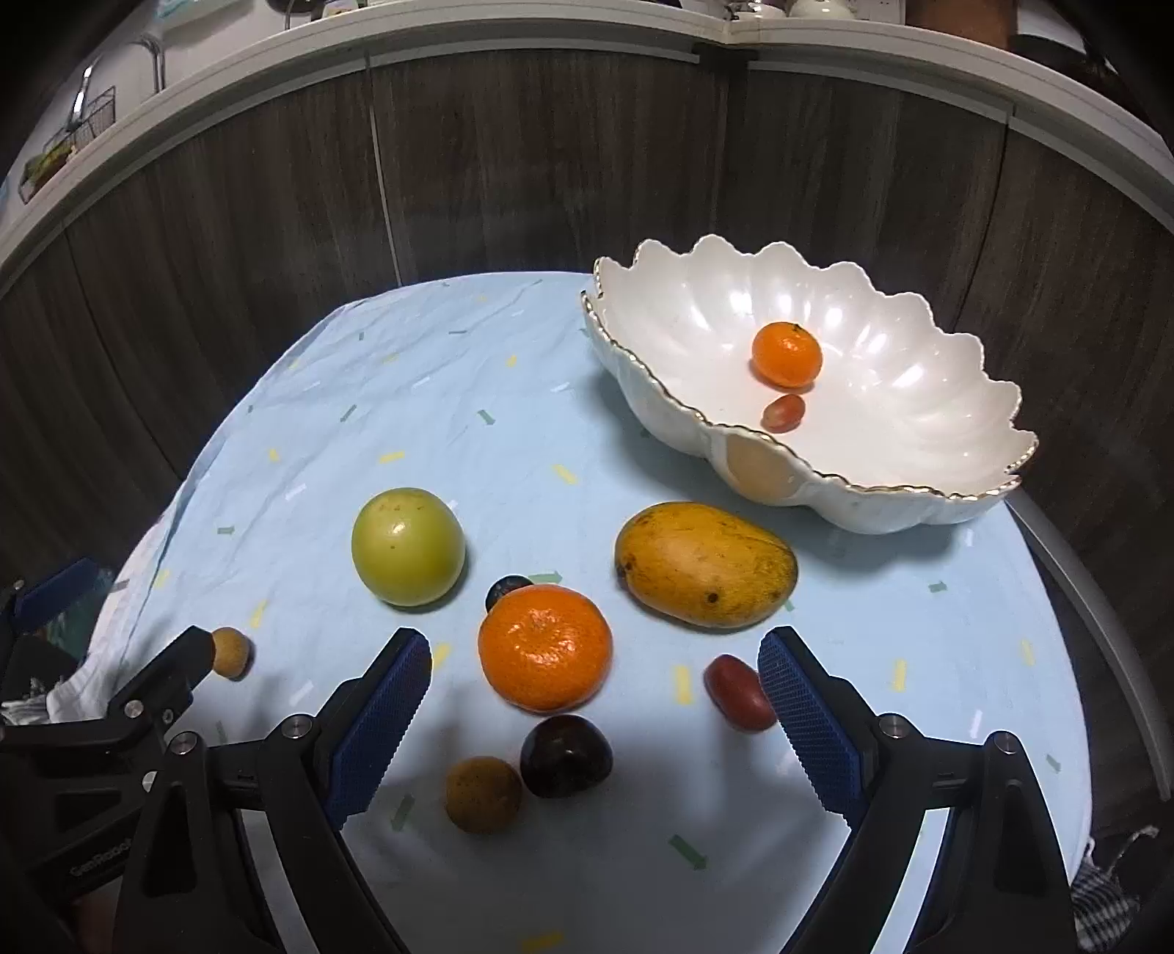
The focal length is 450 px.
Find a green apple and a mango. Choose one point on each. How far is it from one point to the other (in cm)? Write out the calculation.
Green apple: pixel (405, 538), depth ≈ 15.8 cm
Mango: pixel (698, 564), depth ≈ 15.8 cm
Difference in the image plane ≈ 10.8 cm
Depth difference = 15.8 - 15.8 = 0.0 cm
Distance = sqrt(difference in the image plane^2 + depth difference^2) = sqrt(10.8^2 + 0.0^2) = 10.8 cm
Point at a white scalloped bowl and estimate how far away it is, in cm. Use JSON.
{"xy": [907, 435], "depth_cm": 24.5}
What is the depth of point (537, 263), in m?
0.51
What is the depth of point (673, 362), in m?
0.28
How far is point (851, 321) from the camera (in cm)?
30.0
